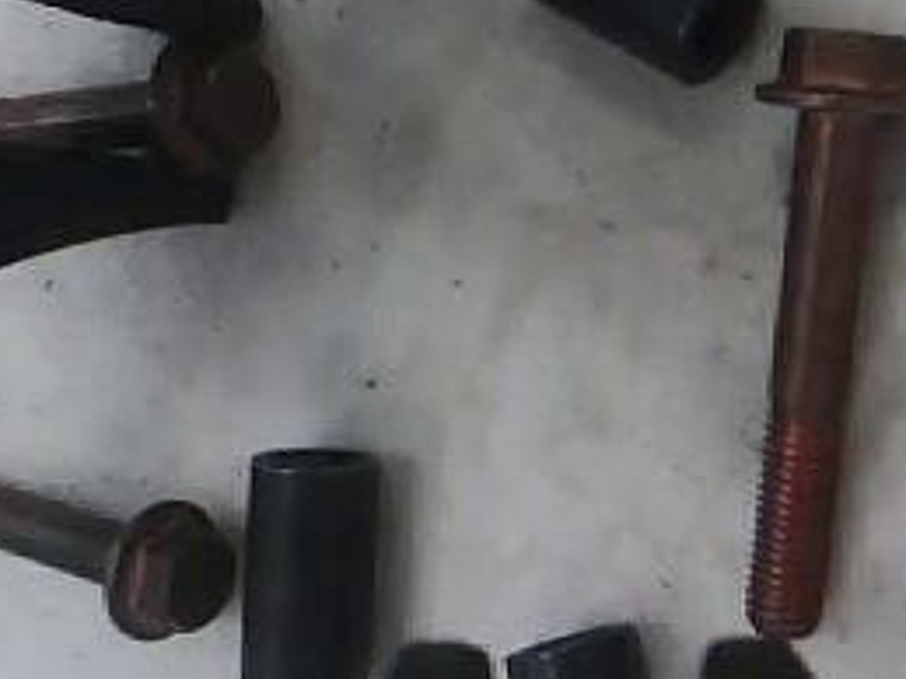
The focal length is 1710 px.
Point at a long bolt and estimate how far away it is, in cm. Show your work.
Pixel: (848, 82)
Edges: (830, 566), (844, 34)
Span in pixels = sqrt((844 - 830)^2 + (566 - 34)^2) = 532 px
Physical span ≈ 6.5 cm
Depth = focal length * physical span / span in pixels = 1710 * 6.5 / 532 = 20.9 cm
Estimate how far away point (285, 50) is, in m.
0.247
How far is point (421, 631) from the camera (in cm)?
23.9
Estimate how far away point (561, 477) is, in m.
0.228
